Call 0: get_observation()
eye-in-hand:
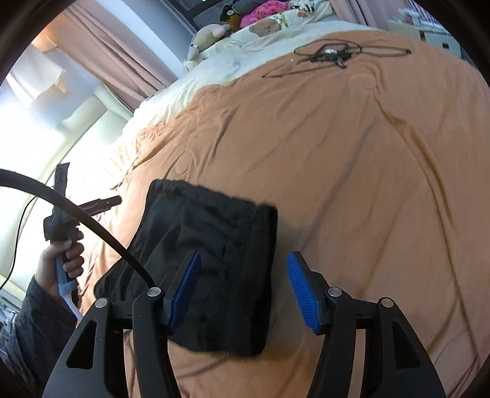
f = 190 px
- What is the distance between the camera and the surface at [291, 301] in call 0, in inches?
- 6.7 inches
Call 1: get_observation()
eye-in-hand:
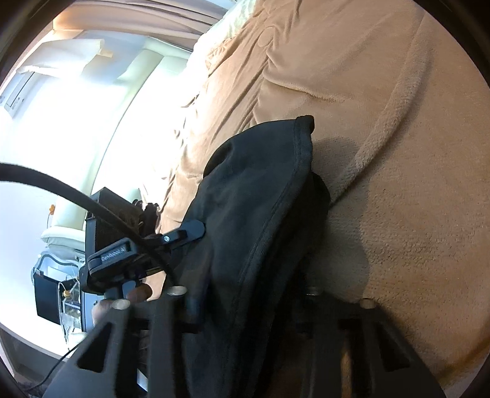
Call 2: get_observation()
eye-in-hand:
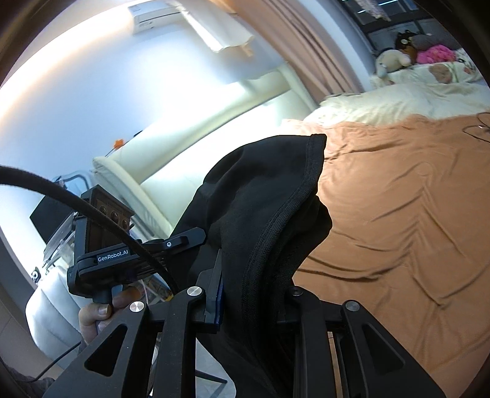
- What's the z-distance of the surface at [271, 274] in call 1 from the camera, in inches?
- 3.2 inches
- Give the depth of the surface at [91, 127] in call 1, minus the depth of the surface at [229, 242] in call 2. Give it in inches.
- 31.9 inches
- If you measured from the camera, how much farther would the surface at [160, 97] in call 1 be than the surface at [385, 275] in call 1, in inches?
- 43.5 inches
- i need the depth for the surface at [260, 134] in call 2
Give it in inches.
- 52.6 inches
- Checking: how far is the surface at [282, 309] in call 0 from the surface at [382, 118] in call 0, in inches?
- 11.6 inches
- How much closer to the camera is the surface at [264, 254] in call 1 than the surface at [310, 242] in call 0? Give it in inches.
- 4.6 inches
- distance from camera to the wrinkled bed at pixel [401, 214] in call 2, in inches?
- 13.7 inches
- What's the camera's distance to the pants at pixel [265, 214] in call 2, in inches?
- 3.4 inches
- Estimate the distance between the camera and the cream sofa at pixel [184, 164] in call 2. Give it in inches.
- 41.0 inches
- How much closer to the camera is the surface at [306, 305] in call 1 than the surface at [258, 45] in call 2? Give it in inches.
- 54.5 inches
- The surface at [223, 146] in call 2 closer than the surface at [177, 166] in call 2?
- Nope
